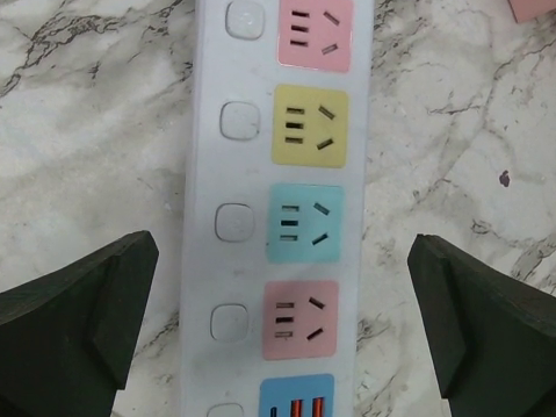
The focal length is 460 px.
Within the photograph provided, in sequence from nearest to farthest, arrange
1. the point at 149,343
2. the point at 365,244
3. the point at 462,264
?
the point at 462,264 → the point at 149,343 → the point at 365,244

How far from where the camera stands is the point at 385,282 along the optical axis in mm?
244

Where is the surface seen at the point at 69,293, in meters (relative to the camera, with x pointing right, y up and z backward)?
(-0.044, -0.018, -0.100)

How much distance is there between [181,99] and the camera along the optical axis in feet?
0.692

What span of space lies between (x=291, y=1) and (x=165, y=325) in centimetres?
15.5

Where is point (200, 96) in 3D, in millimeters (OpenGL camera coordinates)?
(-31, 45, -184)

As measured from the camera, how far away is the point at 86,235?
20.4 centimetres

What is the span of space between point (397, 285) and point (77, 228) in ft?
0.531

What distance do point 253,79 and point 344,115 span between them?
0.140 feet

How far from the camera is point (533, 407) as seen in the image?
0.249 ft

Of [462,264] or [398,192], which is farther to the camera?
[398,192]

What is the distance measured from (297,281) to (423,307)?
0.223ft

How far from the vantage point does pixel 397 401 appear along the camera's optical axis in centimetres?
25.0

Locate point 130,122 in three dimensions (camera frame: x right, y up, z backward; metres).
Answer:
(-0.066, 0.039, -0.206)

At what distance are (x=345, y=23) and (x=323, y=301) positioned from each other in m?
0.123

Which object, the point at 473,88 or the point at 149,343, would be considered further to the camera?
the point at 473,88

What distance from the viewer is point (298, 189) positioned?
0.196 metres

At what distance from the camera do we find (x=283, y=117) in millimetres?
192

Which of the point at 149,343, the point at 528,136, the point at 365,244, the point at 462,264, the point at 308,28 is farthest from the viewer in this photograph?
the point at 528,136

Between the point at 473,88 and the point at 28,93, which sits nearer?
the point at 28,93

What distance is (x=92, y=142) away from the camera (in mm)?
202

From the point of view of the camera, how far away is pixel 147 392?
21.5 centimetres

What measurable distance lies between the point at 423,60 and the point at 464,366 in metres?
0.183
